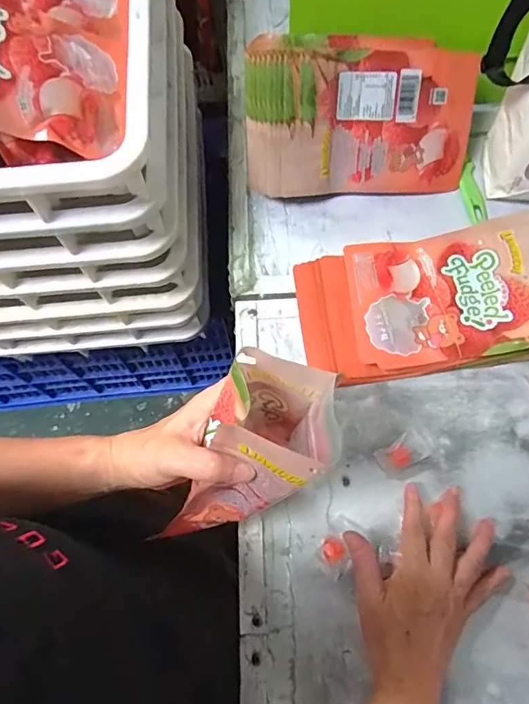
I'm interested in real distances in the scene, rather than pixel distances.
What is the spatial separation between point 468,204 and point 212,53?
0.821 m

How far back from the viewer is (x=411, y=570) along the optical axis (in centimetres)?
42.5

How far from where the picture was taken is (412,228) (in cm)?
62.6

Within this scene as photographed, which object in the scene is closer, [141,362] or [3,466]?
[3,466]

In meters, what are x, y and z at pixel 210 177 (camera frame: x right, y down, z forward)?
(-0.099, -0.322, 0.895)

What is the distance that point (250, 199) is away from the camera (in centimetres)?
64.8

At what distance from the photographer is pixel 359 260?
1.877ft

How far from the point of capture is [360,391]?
21.54 inches

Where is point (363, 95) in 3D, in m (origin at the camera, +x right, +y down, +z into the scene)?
(0.118, -0.303, 0.572)

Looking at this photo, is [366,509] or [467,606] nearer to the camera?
[467,606]

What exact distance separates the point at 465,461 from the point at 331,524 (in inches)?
6.23

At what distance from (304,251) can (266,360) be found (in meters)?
0.298

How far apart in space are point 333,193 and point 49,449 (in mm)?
454

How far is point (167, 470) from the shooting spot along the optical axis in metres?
0.345

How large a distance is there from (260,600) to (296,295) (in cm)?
33.6

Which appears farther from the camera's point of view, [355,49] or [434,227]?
[434,227]

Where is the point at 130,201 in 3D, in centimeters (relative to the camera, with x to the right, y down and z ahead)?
(-13.5, -15.2, 49.2)

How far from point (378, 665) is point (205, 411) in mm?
259

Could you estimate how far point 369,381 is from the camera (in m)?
0.544

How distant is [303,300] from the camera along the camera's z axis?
58.2 cm

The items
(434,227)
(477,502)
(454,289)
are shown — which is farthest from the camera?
(434,227)

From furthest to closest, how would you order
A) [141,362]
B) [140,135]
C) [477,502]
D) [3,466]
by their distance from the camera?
[141,362] → [477,502] → [140,135] → [3,466]

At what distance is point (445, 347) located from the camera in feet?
1.725
